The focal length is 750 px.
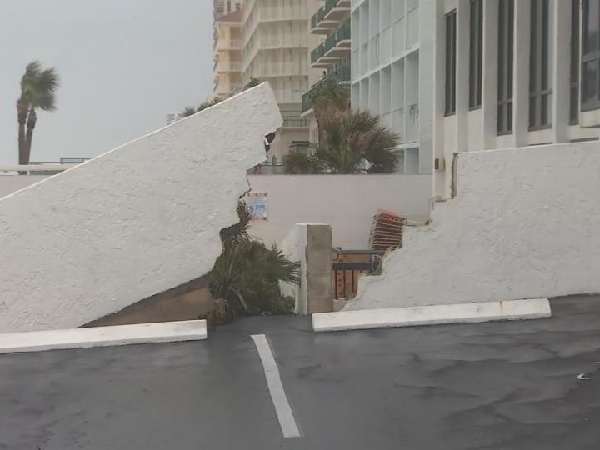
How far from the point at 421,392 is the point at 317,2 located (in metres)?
59.8

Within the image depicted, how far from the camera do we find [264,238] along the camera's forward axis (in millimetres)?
22445

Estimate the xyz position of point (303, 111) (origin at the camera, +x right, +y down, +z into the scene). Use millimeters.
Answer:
(255, -7946, 52765)

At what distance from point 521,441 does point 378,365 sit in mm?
2129

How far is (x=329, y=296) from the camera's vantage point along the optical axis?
10.0m

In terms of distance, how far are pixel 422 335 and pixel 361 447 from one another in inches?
133

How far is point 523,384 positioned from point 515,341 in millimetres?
1550

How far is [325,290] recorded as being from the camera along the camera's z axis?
10.0 metres

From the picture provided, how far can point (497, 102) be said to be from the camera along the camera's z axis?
64.5ft

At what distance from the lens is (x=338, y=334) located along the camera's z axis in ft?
28.8

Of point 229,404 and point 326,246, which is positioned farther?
point 326,246

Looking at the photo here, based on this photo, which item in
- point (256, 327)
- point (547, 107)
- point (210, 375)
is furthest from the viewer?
point (547, 107)

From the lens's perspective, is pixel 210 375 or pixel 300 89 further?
pixel 300 89

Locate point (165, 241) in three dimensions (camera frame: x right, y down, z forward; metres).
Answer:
(-1.62, 0.20, 9.04)

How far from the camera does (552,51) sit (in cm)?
1643

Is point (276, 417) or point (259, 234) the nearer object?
point (276, 417)

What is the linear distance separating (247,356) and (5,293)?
269 cm

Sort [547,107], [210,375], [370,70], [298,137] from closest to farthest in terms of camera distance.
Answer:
1. [210,375]
2. [547,107]
3. [370,70]
4. [298,137]

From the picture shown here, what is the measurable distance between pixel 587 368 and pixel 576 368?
0.33 feet

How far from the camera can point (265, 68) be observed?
68.7 meters

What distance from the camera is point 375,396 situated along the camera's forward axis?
6.46 m

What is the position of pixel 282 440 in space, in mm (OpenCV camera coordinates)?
(-132, 1580, 5534)

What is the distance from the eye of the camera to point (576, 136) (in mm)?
15436
